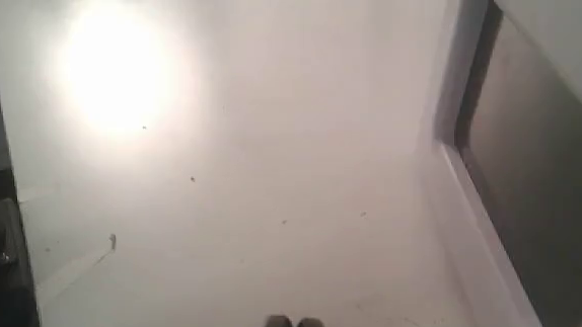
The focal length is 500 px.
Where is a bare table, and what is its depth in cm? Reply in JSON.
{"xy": [224, 202], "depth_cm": 49.3}
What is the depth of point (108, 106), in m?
0.628
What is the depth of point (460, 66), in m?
0.430
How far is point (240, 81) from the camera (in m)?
0.676
